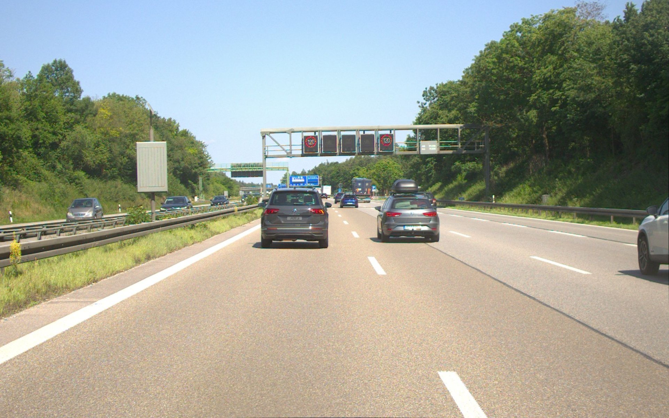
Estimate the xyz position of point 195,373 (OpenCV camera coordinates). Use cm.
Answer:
(-114, 140, 997)

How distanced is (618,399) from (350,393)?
1.99m

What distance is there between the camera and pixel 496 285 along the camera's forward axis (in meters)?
19.4

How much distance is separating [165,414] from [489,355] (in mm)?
4037

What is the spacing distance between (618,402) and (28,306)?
871 centimetres

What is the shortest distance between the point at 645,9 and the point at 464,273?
61.5 meters

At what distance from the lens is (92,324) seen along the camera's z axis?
44.9ft

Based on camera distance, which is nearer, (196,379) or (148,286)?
(196,379)

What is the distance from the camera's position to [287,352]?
11325mm

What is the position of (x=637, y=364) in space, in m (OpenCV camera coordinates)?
(2.72, 1.42, 10.64)

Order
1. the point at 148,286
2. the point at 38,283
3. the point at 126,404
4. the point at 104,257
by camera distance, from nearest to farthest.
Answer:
the point at 126,404, the point at 38,283, the point at 148,286, the point at 104,257

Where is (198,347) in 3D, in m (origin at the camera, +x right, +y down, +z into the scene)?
(-1.31, 1.39, 11.68)

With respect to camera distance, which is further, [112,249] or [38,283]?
[112,249]

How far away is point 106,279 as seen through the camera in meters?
19.6

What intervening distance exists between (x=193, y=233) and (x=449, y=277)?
44.1 ft

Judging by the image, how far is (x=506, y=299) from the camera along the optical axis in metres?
16.9

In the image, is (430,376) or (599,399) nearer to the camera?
(599,399)

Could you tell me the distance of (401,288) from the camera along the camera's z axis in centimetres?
1892

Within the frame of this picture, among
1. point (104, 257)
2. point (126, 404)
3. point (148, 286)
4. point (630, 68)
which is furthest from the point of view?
point (630, 68)

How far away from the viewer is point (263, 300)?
657 inches

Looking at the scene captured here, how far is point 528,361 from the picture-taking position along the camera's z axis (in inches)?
425

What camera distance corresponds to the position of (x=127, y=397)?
8.80m

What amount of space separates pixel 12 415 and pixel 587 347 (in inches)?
231
